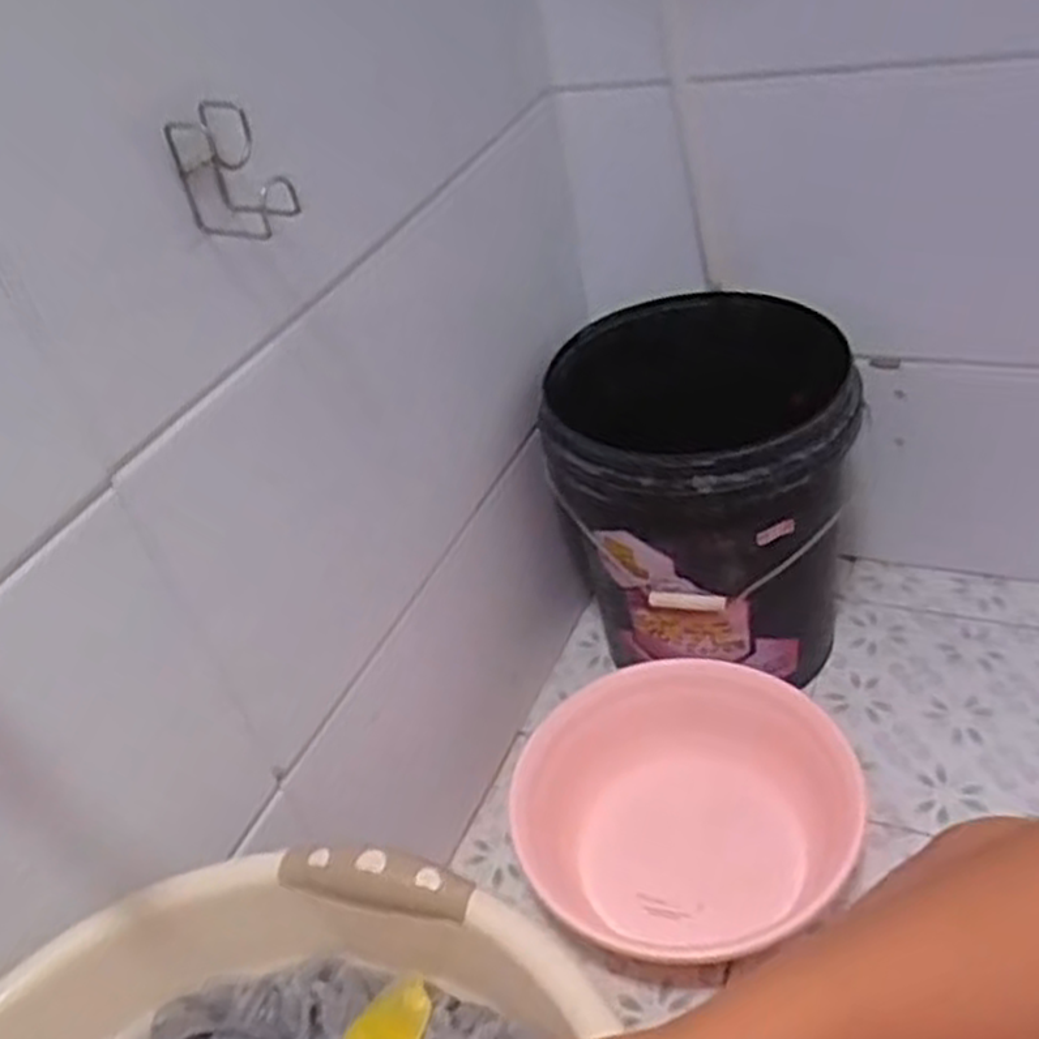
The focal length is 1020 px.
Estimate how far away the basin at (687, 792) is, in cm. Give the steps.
Edges: (508, 810), (867, 810)
Actual size ≈ 35.8 cm
Size in the image = 867 − 508 = 359 px
Depth = focal length × actual size / size in the image = 1020 × 35.8 / 359 = 101.7 cm
